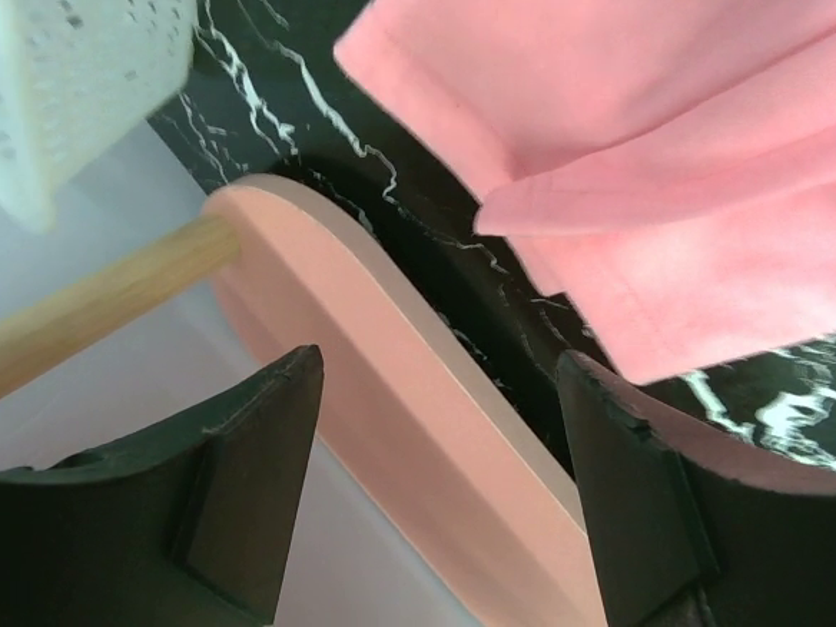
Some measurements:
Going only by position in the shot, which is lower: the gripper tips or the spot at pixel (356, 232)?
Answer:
the gripper tips
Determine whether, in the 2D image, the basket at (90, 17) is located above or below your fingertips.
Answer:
above
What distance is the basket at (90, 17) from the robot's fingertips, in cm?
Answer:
18.3 cm
